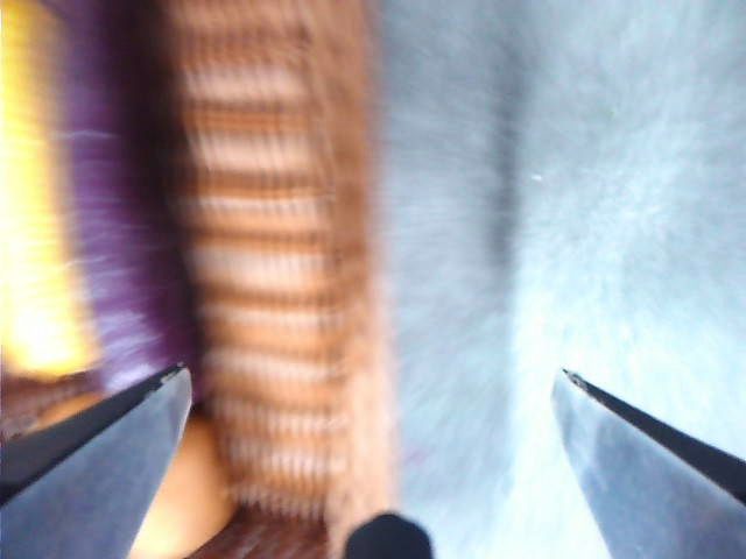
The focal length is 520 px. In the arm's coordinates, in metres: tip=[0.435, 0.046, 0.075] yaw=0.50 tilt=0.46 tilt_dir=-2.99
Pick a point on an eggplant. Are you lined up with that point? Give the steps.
Eggplant: pixel (111, 210)
Where the gripper would land: (444, 325)
Offset right in the picture ≈ -0.084 m
Offset up in the picture ≈ 0.039 m
Picture right, in the arm's axes = (cos(yaw), sin(yaw)) = (cos(0.50), sin(0.50)) = (0.878, 0.479)
Picture up, in the arm's axes = (-sin(yaw), cos(yaw)) = (-0.479, 0.878)
Move = offset right · picture right + offset up · picture up = -0.084 · (0.878, 0.479) + 0.039 · (-0.479, 0.878) = (-0.092, -0.006) m
Target = tip + move = (0.435, 0.046) + (-0.092, -0.006) = (0.343, 0.040) m
Distance to move = √((-0.092)² + (-0.006)²) = 0.092 m
Lined up (within 0.02 m)? 0.092 ≥ 0.02, so no
